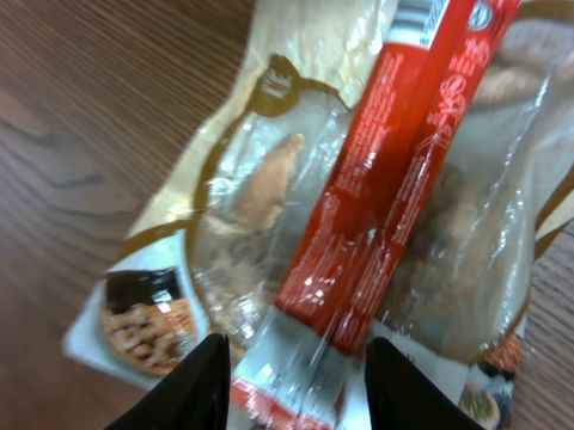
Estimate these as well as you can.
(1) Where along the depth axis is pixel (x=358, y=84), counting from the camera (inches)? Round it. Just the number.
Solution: 5
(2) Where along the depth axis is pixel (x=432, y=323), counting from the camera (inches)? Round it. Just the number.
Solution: 4
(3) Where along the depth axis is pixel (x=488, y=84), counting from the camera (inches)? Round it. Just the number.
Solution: 5
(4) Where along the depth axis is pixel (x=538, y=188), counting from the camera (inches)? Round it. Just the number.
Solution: 5
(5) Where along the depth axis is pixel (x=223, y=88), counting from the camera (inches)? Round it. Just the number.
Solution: 7
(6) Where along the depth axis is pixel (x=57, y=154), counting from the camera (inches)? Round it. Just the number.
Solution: 8
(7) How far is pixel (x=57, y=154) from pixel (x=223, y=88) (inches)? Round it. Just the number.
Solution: 4
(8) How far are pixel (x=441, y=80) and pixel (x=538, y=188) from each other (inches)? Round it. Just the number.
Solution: 2
